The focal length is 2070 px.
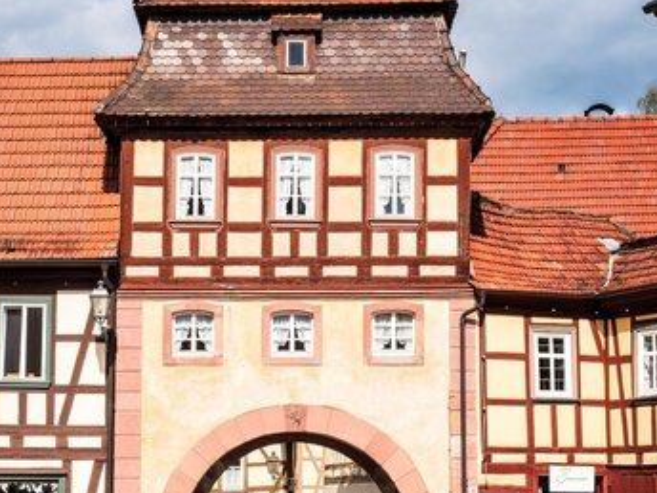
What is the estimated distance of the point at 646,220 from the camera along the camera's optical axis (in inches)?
1680

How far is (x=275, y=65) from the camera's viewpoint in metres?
37.8

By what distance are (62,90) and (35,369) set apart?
650cm

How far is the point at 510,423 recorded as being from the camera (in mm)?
37407

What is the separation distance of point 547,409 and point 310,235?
17.7 feet

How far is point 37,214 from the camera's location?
1490 inches

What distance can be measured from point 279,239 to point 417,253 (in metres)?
2.45

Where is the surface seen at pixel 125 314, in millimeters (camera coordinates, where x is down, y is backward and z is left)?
(1197, -36504, 3589)

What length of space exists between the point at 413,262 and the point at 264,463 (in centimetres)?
2183

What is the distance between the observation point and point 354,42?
37906 millimetres

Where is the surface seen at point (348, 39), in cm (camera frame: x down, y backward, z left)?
(-379, -3793, -37)

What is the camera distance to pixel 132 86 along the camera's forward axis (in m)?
37.4

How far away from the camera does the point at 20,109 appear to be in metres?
40.4

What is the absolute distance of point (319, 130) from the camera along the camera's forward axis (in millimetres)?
36997

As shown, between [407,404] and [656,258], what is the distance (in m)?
5.33

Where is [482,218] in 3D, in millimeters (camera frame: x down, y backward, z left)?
(-515, -38628, -2853)

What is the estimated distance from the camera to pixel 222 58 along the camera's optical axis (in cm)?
3785

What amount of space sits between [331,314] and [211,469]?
135 inches
